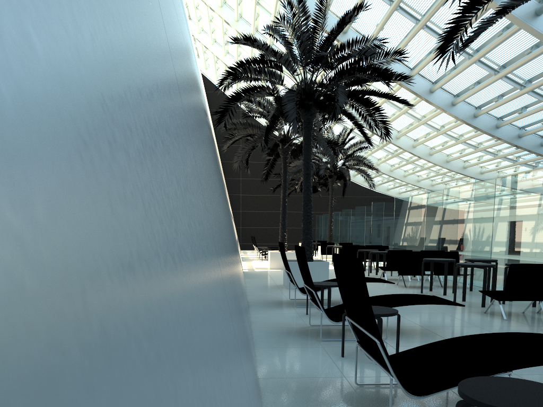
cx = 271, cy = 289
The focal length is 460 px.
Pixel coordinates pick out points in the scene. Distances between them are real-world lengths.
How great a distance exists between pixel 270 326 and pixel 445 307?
12.1ft

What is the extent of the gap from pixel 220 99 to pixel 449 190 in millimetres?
25463

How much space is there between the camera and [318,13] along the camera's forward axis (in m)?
9.74

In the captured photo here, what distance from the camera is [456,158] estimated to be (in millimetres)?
22431

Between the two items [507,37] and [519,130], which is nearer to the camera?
[507,37]

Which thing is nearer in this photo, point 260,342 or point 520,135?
point 260,342

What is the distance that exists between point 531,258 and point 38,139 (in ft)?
35.8

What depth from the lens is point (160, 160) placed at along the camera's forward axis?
2.78 ft

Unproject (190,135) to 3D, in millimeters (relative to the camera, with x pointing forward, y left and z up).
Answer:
(2009, 351, 668)

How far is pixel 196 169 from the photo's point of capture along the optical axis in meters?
1.89

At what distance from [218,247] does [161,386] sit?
6.09 feet

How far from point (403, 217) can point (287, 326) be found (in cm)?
1155

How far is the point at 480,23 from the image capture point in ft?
23.9

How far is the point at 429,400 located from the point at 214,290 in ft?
9.19

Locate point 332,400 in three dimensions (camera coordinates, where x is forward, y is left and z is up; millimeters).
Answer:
(3657, -480, -878)

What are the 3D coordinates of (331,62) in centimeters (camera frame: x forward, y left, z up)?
(1017, -131, 499)

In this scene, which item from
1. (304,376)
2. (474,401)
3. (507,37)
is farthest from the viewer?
(507,37)

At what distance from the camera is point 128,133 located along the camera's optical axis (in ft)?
1.95

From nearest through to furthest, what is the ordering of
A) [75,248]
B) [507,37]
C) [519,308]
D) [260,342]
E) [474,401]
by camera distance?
[75,248]
[474,401]
[260,342]
[519,308]
[507,37]

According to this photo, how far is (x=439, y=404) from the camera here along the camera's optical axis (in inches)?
141

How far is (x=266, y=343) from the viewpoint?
18.1ft

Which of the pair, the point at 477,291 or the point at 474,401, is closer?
the point at 474,401

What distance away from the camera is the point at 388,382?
13.5 ft
